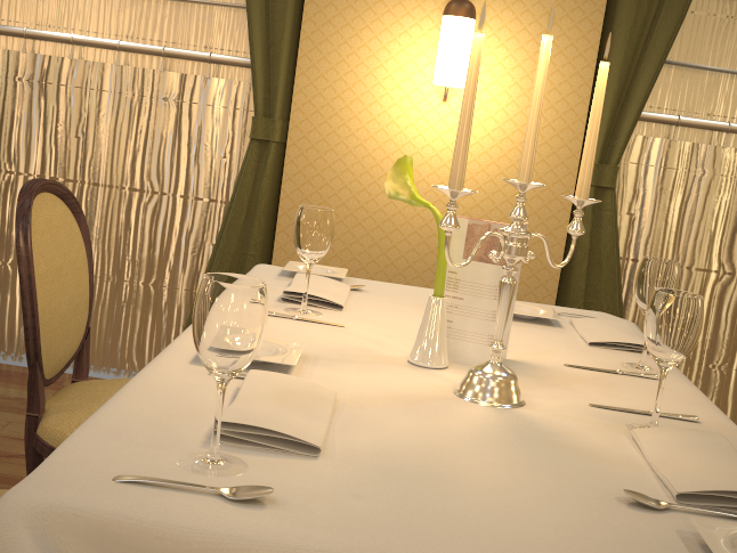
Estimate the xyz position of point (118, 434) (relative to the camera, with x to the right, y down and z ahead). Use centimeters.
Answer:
(-31, 20, 126)

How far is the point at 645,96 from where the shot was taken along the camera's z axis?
3.72m

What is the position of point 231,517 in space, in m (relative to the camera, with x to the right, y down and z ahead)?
(-0.15, 0.25, 1.07)

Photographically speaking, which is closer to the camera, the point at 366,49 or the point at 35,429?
the point at 35,429

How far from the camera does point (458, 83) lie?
134 inches

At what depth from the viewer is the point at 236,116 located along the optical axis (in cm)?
396

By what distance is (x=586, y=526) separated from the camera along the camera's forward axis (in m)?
1.19

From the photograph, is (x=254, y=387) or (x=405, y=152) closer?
(x=254, y=387)

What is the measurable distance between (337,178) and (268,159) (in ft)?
0.89

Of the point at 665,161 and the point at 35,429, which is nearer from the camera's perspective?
the point at 35,429

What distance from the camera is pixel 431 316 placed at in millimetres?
1841

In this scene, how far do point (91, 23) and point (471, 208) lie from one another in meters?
1.67

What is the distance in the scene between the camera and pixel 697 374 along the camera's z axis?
4028 mm

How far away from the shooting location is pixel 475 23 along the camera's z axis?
368 cm

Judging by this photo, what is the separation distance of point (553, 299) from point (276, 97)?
50.6 inches

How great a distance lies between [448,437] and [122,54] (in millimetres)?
2968

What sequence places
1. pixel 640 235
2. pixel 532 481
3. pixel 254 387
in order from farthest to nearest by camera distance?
pixel 640 235 > pixel 254 387 > pixel 532 481

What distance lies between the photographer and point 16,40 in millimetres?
3990

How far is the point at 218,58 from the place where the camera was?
3.90m

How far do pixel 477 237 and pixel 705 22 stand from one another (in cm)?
243

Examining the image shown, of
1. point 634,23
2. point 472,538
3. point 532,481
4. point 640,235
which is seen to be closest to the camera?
point 472,538

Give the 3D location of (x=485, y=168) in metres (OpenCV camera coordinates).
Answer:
(0.43, -0.40, 3.76)

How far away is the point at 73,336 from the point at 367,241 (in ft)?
5.38
